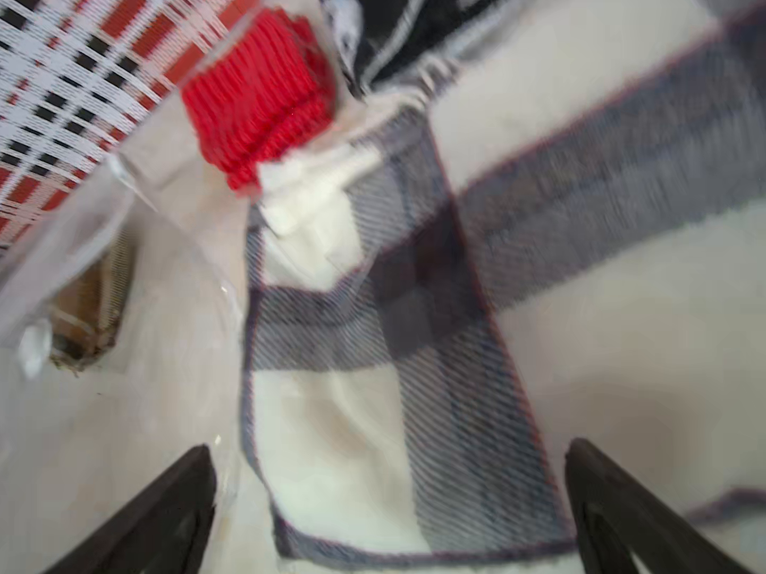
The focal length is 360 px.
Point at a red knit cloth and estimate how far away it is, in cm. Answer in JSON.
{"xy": [260, 99], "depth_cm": 28.5}
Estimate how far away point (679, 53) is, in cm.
12.0
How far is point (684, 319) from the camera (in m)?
0.125
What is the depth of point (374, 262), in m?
0.179
